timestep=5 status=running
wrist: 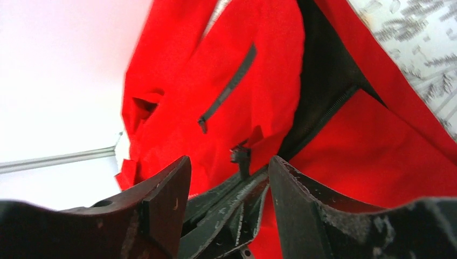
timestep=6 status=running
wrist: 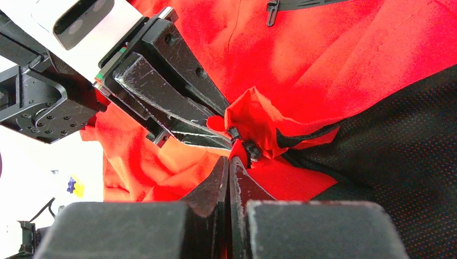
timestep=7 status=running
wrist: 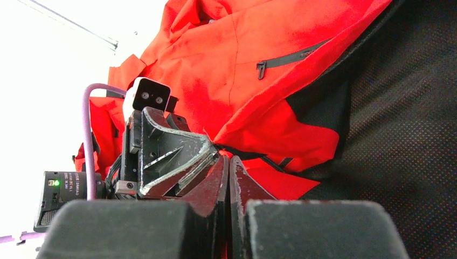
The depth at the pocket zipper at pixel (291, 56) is 307 millimetres.
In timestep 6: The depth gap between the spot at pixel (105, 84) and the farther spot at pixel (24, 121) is 73 millimetres.
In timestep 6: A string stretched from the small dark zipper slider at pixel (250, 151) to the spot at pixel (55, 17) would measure 135 millimetres.
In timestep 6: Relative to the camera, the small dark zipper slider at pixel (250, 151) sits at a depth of 161 millimetres.
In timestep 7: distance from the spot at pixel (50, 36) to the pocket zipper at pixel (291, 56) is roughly 795 millimetres
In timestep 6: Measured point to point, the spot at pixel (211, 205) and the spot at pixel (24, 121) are 243 millimetres apart.
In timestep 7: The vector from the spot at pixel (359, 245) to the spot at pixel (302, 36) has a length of 315 millimetres.
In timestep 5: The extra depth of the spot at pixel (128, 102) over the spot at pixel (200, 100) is 132 millimetres.
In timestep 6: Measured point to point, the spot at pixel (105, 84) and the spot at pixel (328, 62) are 163 millimetres apart.
